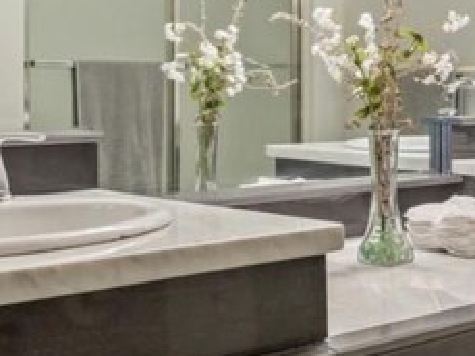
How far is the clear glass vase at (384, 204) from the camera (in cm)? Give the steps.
Endpoints: (386, 130), (385, 266)
Actual span ≈ 24.2 cm
Span in the image = √((386 - 385)² + (266 - 130)²) = 136 px
Focal length ≈ 1030 px
Distance from the camera = focal length · actual span / span in the image = 1030 · 24.2 / 136 = 183.3 cm
